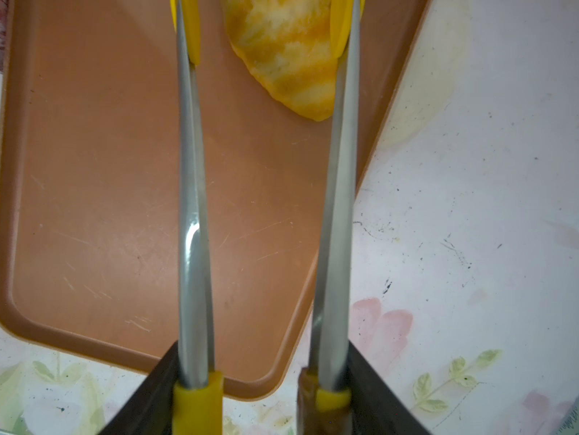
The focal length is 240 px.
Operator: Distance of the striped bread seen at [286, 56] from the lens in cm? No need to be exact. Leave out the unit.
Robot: 15
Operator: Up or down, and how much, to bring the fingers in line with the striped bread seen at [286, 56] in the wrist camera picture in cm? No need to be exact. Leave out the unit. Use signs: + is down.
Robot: -10
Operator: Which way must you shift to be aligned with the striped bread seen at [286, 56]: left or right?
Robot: right
